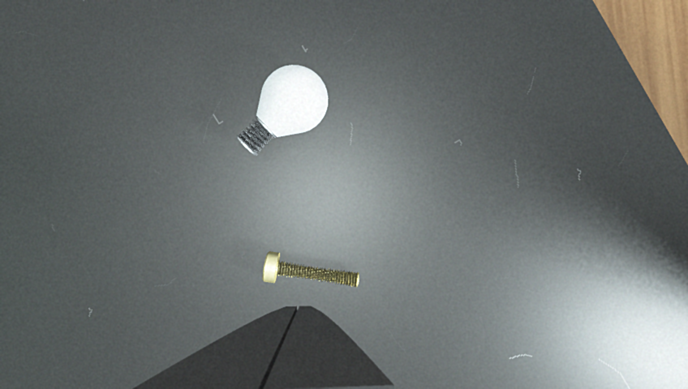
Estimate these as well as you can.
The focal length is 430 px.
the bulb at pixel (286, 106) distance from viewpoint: 19.3 centimeters
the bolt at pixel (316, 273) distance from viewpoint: 21.5 centimeters
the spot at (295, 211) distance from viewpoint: 22.4 centimeters
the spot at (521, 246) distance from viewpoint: 22.9 centimeters
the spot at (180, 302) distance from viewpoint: 22.3 centimeters
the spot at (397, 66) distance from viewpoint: 22.5 centimeters
